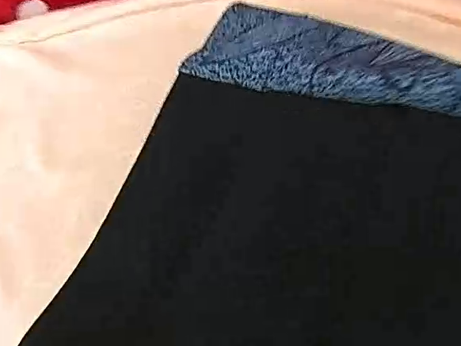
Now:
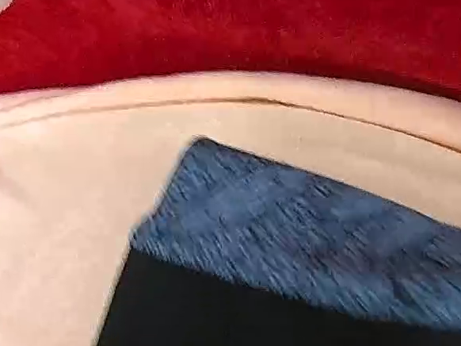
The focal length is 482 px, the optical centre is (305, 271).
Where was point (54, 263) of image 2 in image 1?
[114, 116]
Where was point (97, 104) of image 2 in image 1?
[156, 4]
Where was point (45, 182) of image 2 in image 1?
[110, 62]
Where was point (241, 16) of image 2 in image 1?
out of view
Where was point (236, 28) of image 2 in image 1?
out of view
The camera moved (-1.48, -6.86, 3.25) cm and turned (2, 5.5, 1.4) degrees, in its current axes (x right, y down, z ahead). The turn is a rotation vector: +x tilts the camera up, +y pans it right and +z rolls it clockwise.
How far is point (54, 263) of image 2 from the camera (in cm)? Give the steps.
In image 1: (114, 116)
Lens distortion: too large to triangulate
Depth ≈ 19.5 cm
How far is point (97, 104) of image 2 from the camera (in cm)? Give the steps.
In image 1: (156, 4)
Lens distortion: too large to triangulate
Depth ≈ 22.0 cm
